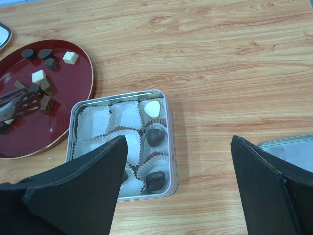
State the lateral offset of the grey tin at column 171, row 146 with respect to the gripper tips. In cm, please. 1.3 left
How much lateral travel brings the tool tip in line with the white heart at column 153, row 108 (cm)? 4.8 left
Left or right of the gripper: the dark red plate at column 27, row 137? left
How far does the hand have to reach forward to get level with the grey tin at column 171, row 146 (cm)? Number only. 10.4
